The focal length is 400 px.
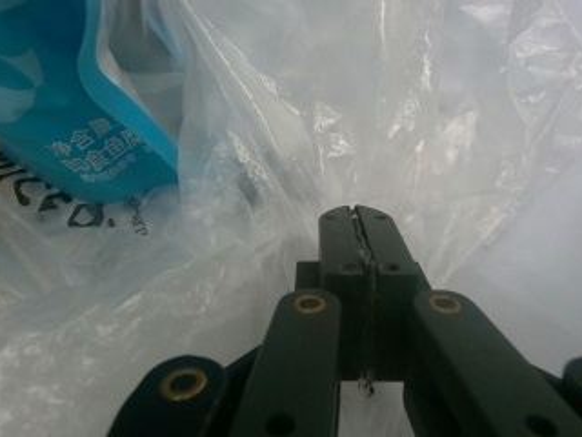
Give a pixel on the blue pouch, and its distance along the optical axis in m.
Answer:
(33,82), 0.092 m

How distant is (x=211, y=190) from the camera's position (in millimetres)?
114

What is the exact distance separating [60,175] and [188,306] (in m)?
0.061

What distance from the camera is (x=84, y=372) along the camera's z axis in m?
0.108

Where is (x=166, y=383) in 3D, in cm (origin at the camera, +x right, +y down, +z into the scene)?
(-1.8, 2.4, 5.9)

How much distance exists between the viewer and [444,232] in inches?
3.67

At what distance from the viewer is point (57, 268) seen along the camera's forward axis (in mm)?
125

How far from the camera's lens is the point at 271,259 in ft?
0.322

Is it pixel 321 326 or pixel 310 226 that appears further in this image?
pixel 310 226

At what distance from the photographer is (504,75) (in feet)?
0.432

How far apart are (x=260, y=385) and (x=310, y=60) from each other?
0.419 ft

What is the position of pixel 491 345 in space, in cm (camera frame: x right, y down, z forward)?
(3.1, 2.0, 5.9)

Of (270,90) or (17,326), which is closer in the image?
(17,326)

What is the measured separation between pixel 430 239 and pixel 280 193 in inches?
1.66

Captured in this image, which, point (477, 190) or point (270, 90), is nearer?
point (477, 190)

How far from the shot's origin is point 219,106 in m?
0.133

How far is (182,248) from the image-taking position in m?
0.102

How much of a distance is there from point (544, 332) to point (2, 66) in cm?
13.8

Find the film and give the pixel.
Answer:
(444,128)
